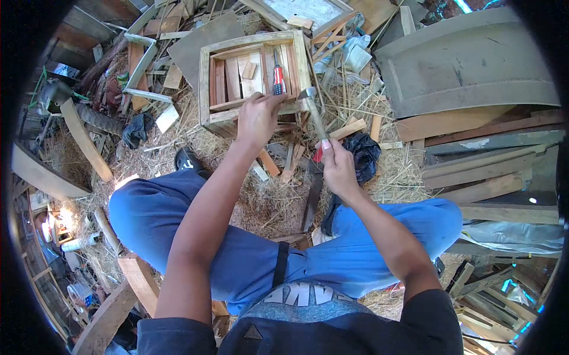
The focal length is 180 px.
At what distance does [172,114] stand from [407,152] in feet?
3.489

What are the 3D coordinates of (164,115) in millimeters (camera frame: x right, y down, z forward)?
(-586, -312, 652)

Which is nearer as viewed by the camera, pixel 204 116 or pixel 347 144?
pixel 204 116

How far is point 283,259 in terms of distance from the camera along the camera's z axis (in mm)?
409

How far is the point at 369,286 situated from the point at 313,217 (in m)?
0.383

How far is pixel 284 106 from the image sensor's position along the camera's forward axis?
1.330 ft

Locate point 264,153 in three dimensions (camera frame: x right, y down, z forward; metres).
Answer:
(-0.097, -0.105, 0.655)

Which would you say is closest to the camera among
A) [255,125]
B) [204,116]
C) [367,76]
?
[255,125]

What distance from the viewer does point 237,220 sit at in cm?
72.8

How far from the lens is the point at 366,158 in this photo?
0.655 m

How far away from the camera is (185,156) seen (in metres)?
0.631

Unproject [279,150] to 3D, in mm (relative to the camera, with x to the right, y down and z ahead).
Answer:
(-44, -118, 655)

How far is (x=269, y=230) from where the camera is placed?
731 millimetres

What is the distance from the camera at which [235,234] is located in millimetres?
382

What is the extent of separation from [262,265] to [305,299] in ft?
0.497

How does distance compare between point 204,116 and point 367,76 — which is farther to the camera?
point 367,76

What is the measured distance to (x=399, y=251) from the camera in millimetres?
291

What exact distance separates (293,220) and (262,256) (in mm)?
355

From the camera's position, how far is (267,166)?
2.191ft

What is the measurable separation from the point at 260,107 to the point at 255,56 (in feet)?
0.803

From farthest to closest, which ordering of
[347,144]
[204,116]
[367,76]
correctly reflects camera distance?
1. [367,76]
2. [347,144]
3. [204,116]

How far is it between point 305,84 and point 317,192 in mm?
415
